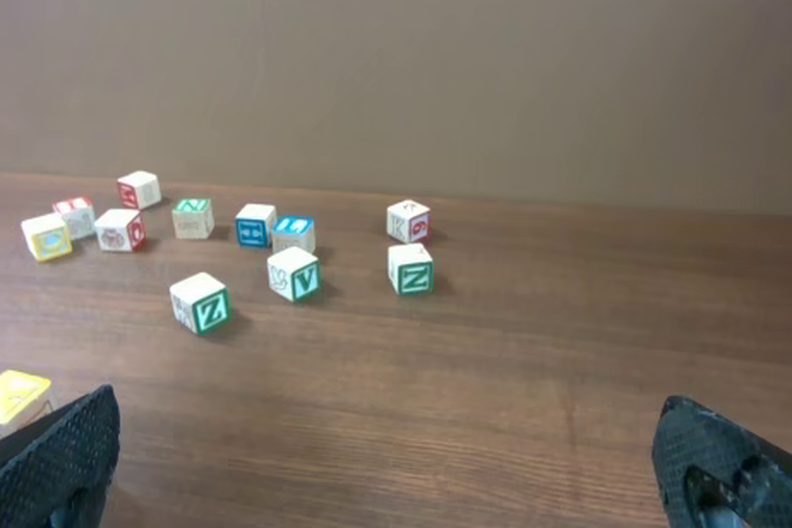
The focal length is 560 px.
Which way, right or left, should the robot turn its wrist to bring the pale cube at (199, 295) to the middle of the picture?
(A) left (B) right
(A)
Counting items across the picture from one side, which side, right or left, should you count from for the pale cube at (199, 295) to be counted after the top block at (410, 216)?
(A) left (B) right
(B)
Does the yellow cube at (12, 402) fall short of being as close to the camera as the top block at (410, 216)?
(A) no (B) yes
(A)
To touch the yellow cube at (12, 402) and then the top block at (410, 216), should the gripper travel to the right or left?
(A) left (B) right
(B)
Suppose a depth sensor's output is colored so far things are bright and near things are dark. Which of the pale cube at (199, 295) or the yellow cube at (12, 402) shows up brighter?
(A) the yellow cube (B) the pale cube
(B)
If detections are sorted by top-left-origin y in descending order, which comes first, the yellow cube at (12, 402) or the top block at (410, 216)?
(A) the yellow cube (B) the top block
(A)
